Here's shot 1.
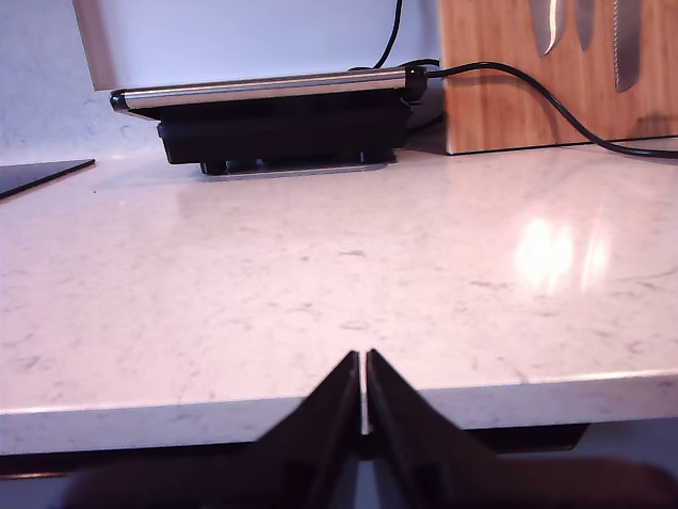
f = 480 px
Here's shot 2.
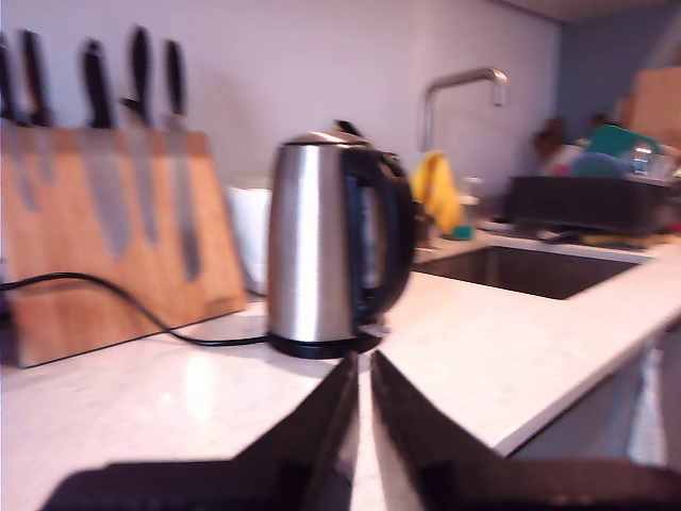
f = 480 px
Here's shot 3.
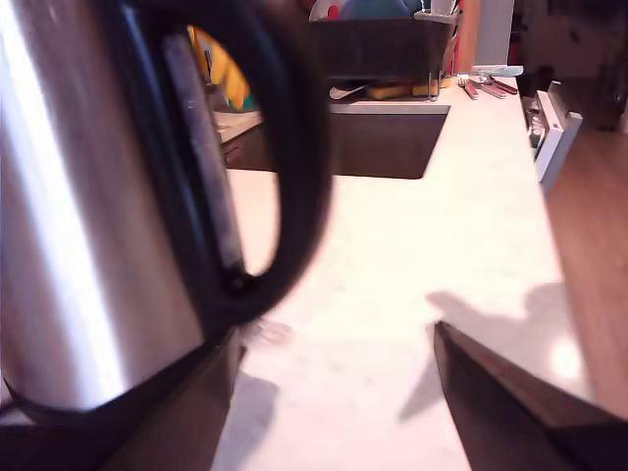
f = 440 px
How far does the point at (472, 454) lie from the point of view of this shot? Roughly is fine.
108 millimetres
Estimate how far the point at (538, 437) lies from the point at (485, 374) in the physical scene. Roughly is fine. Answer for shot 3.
20 millimetres
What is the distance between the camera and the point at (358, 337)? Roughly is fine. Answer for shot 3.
305 millimetres
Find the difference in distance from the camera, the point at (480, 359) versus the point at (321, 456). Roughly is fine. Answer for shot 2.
472 millimetres
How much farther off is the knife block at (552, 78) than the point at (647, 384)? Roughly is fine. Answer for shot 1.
348 millimetres
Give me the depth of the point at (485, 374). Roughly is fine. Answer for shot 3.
98 millimetres
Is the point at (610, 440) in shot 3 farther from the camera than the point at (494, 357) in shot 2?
nope
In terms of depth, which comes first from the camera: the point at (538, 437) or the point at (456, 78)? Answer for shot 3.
the point at (538, 437)
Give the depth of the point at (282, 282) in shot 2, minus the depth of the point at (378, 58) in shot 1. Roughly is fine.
-142 millimetres
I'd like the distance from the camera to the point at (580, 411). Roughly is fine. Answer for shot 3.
81 millimetres
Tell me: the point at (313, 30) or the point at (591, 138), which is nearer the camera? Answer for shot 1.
the point at (591, 138)
